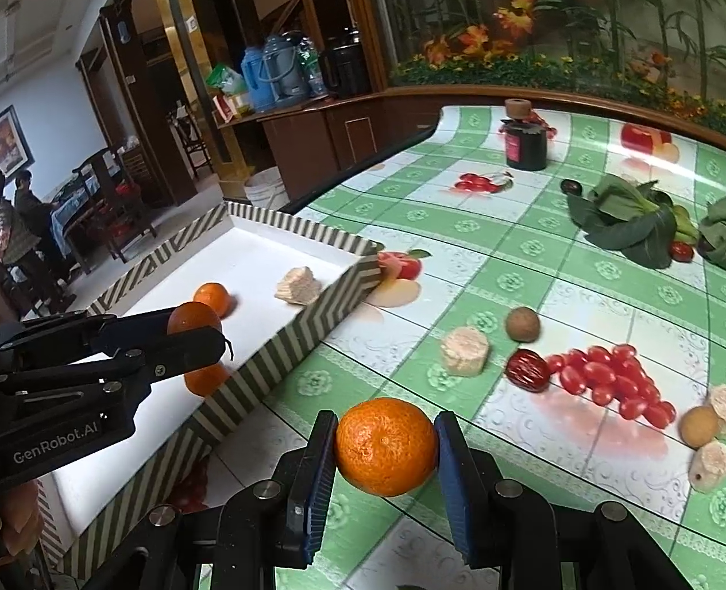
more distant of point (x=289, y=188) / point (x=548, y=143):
point (x=289, y=188)
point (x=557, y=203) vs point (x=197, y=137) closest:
point (x=557, y=203)
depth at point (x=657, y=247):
9.4 in
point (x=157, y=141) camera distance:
115.1 in
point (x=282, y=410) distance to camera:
8.2 in
